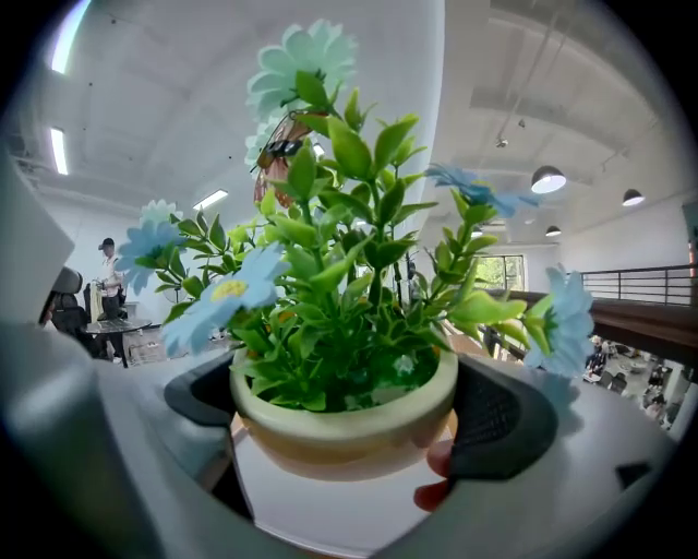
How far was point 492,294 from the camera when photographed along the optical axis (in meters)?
0.67

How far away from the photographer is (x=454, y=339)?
27.12 inches
